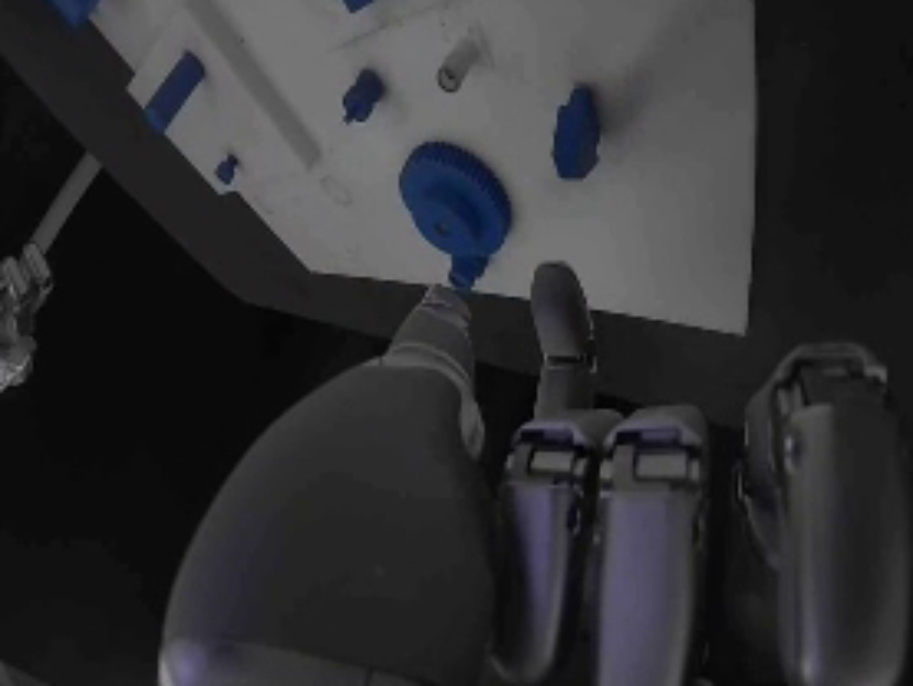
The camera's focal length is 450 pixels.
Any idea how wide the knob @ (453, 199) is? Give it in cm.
That'd be about 4.6 centimeters.

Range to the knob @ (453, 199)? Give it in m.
It's roughly 0.207 meters from the lens.

